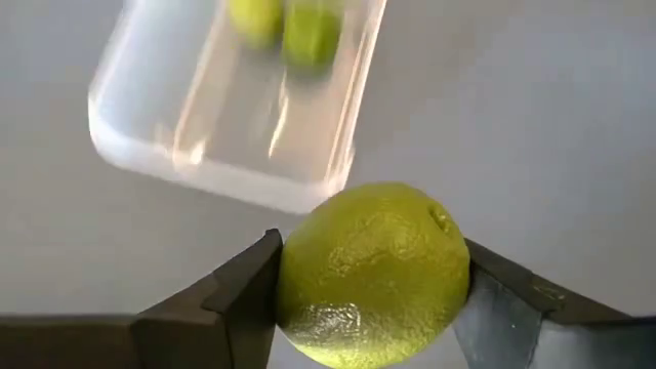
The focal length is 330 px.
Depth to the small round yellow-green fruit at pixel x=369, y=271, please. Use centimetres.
7.5 centimetres
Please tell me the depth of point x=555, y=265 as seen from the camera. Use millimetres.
261 millimetres
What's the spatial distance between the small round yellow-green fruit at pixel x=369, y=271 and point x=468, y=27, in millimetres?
300 millimetres
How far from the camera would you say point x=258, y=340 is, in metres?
0.078 metres
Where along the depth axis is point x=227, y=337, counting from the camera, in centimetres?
6.1 centimetres
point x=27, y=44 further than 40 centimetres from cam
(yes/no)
no
